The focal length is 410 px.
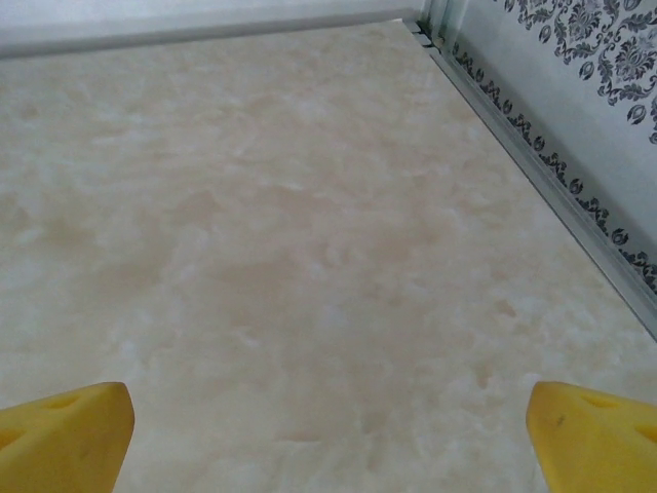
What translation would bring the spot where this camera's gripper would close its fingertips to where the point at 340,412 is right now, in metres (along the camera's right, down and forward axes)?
(0.005, 0.049, 0.118)

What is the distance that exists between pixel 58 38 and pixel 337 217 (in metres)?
0.347

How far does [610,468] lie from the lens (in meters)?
0.068

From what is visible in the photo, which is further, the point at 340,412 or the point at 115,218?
the point at 115,218

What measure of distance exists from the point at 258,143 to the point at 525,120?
0.279 m

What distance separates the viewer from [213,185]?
0.969ft

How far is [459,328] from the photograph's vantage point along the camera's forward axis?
24.4 cm

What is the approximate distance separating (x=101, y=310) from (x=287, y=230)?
123 millimetres

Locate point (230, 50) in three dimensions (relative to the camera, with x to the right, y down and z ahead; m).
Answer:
(-0.098, -0.199, 0.399)

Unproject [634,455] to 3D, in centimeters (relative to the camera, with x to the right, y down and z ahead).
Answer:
(4.8, 3.2, 6.3)

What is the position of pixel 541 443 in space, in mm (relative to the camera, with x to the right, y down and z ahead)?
(47, 43, 89)

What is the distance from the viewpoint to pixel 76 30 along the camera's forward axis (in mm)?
393

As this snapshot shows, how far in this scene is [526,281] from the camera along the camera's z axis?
267mm

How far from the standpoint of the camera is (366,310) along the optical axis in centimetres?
24.6

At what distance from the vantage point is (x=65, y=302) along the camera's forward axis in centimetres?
23.5

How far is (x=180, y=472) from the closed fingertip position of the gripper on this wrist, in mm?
139

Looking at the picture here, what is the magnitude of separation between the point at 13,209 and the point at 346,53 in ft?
1.054

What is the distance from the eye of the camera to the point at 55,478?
0.226ft

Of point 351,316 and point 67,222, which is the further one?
point 67,222

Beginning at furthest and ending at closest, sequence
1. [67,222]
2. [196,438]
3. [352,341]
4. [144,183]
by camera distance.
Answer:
[144,183]
[67,222]
[352,341]
[196,438]

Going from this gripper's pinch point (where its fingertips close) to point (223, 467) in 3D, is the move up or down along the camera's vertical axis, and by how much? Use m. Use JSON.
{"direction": "down", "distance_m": 0.069}

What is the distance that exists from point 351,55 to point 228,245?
0.259 meters

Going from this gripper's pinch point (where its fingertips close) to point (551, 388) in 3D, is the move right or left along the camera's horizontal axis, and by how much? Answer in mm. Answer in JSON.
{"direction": "right", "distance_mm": 47}

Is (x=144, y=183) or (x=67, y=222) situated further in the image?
(x=144, y=183)

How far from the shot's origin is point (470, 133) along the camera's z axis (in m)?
0.352

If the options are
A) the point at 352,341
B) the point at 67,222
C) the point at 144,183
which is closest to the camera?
the point at 352,341

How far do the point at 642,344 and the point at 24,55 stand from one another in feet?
1.822
